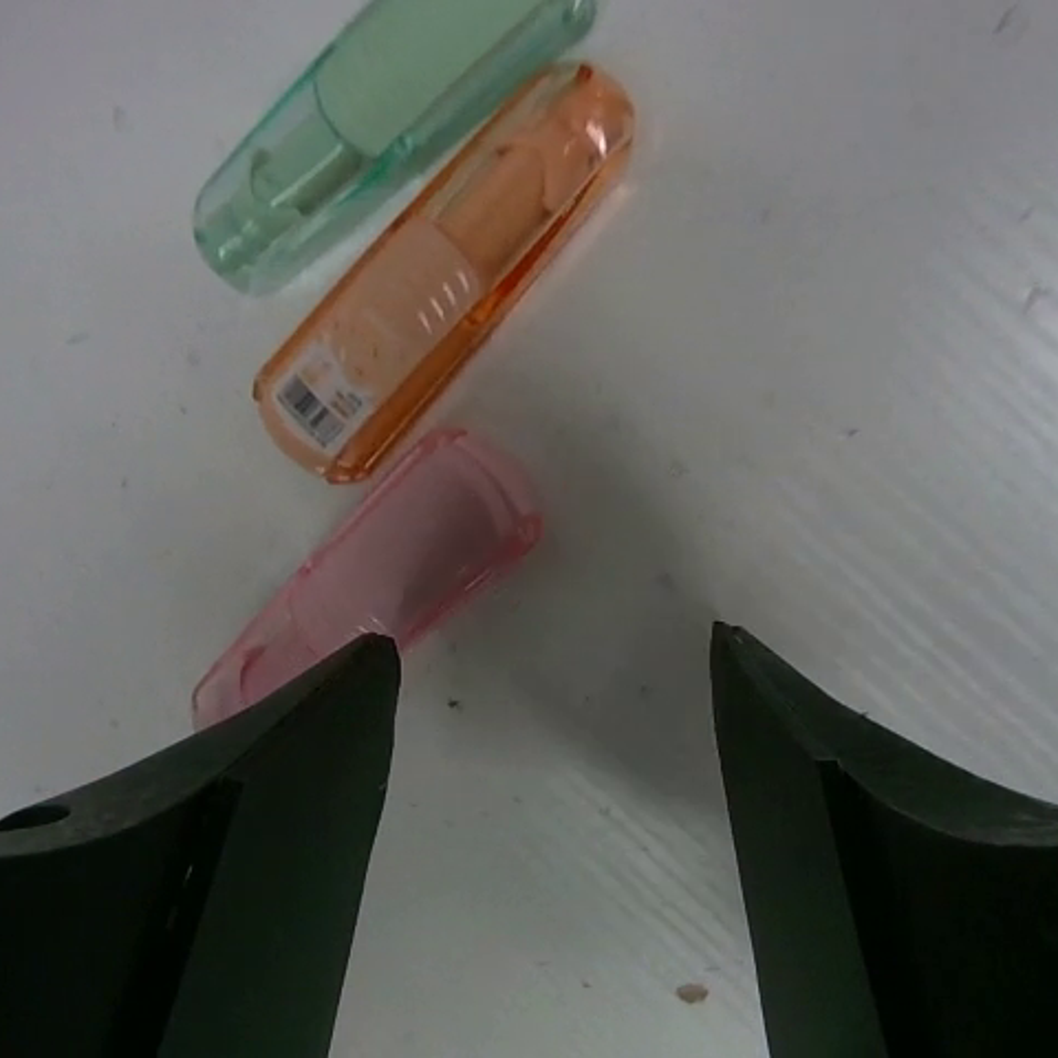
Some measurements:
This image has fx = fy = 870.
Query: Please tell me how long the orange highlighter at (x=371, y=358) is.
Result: 84 mm
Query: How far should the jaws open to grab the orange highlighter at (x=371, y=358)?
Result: 25 mm
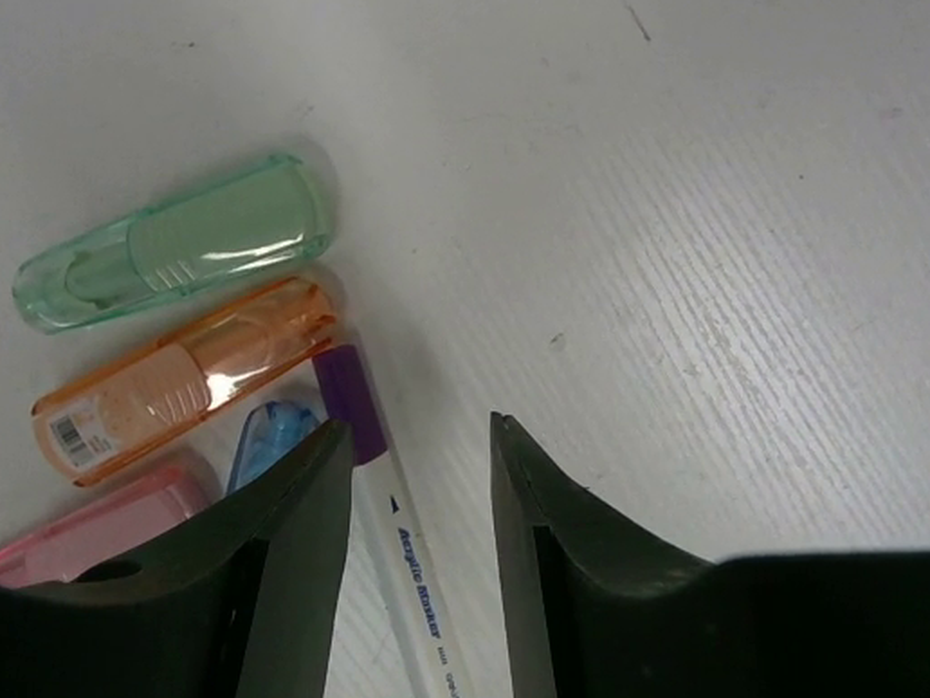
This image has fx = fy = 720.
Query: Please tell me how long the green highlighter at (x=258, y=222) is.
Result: 85 mm
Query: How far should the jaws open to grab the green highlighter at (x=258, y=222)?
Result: 23 mm
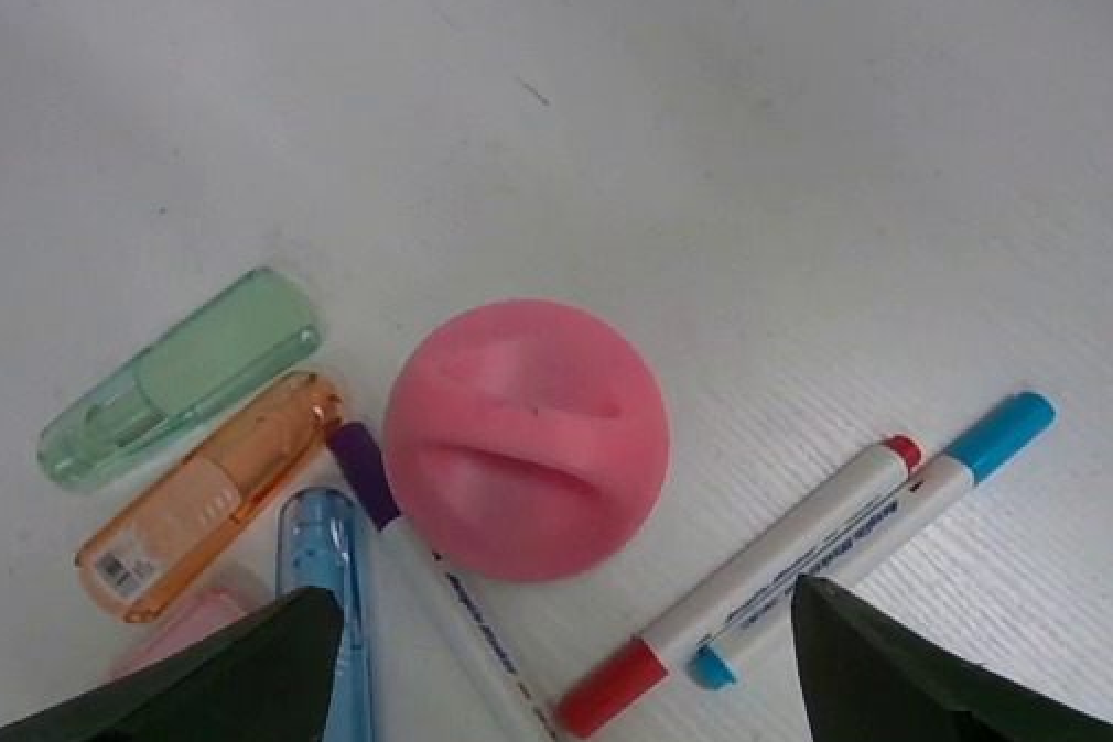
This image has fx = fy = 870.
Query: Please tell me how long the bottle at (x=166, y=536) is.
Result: 84 mm
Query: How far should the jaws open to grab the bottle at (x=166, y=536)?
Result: 24 mm
